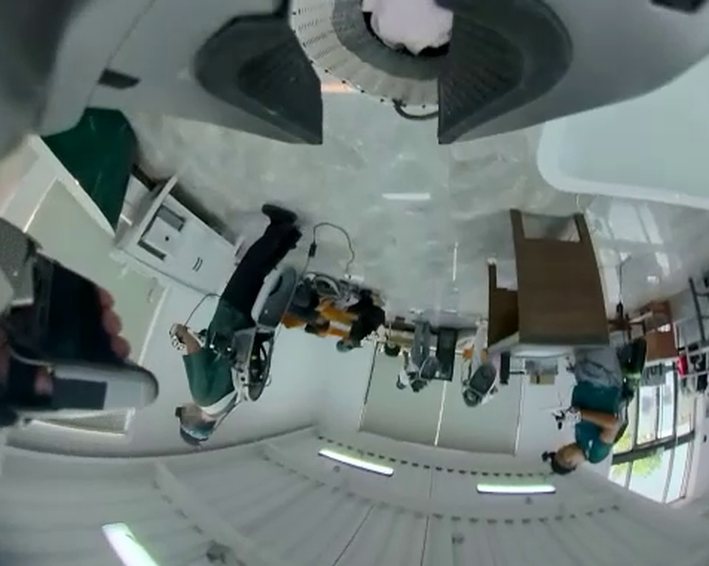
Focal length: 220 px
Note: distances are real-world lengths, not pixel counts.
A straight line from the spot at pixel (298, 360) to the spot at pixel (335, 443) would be 7.2 ft long.
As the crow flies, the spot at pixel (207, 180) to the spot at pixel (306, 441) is 16.6 ft.
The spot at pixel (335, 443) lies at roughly 15.4 ft from the camera.
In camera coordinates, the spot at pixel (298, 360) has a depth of 14.9 ft.
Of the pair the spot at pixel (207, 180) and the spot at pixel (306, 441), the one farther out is the spot at pixel (306, 441).
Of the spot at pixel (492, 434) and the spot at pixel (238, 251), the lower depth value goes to the spot at pixel (238, 251).
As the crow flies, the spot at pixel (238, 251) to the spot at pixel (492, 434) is 19.4 ft.
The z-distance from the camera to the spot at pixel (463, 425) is 13.8 ft.
